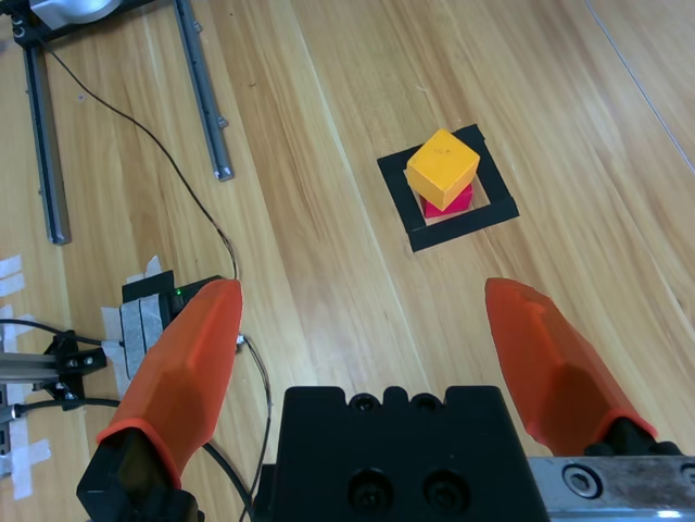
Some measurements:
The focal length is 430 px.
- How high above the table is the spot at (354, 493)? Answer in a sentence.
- Its height is 0.31 meters.
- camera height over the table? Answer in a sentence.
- The camera is at 0.38 meters.
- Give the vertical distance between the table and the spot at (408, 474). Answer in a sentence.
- Its height is 0.31 meters.
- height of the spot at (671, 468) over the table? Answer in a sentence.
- Its height is 0.29 meters.
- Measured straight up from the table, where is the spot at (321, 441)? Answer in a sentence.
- Its height is 0.30 meters.
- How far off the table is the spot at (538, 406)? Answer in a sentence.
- It's 0.26 meters up.
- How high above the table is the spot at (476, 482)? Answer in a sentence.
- Its height is 0.31 meters.
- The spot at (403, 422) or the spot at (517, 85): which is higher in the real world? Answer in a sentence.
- It's the spot at (403, 422).
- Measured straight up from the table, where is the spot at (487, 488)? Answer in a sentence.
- It's 0.31 meters up.
